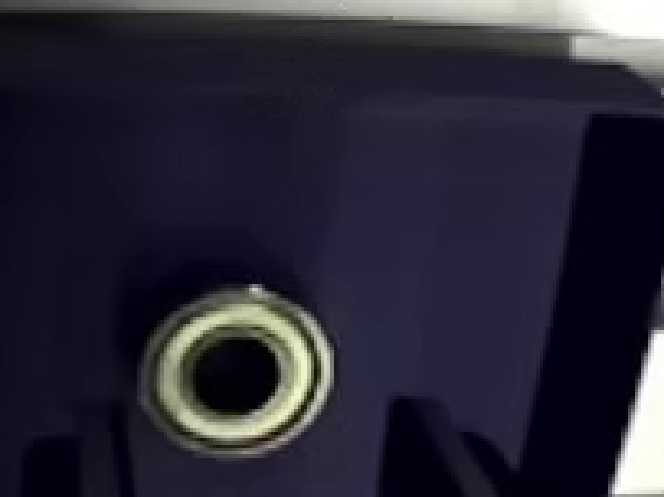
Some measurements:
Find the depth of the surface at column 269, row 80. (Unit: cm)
About 19.4 centimeters

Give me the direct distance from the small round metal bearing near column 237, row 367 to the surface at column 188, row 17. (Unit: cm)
About 6.2 centimeters

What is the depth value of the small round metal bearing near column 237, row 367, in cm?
About 22.3 centimeters

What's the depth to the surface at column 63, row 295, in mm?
About 217 millimeters

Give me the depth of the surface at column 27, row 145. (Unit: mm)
About 205 millimeters

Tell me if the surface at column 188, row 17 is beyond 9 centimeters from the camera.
Yes

